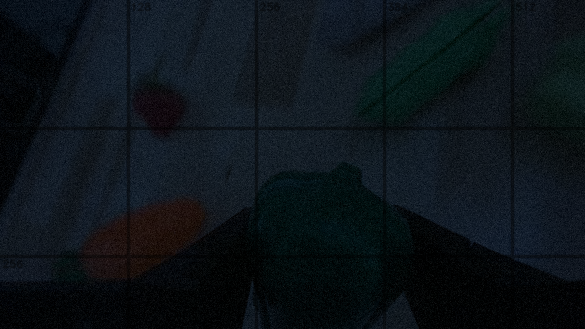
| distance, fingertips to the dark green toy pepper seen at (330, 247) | 40mm. |
